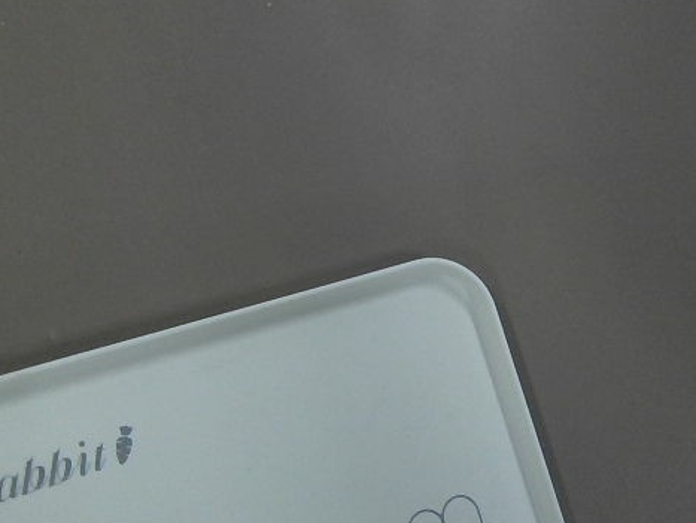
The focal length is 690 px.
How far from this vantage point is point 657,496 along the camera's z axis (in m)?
0.38

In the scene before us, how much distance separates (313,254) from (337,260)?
0.042ft

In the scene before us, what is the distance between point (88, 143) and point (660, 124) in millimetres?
326

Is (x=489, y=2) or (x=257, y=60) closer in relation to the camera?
(x=257, y=60)

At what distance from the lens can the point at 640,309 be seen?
0.39 meters

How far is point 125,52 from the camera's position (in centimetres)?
35.9

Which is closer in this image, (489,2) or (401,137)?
(401,137)

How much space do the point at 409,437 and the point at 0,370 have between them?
0.20m

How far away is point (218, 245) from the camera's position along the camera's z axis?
0.35 metres

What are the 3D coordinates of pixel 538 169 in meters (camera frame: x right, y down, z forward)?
(0.109, -0.053, 0.396)

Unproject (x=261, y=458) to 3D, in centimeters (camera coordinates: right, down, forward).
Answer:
(-4.2, 9.5, 33.4)

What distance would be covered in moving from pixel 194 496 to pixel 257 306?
0.309 feet

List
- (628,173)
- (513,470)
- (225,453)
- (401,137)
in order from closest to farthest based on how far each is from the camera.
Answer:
(225,453) → (513,470) → (401,137) → (628,173)

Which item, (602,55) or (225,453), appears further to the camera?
(602,55)

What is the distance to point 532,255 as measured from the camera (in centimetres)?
38.5

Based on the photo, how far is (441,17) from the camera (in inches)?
15.75

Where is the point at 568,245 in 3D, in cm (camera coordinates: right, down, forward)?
(12.6, -0.9, 39.1)

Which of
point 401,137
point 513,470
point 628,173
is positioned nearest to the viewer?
point 513,470

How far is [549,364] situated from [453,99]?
0.517 ft

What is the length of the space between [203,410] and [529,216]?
8.07 inches

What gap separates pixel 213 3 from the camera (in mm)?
373

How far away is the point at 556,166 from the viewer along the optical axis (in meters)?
0.40

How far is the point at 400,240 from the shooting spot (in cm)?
37.1
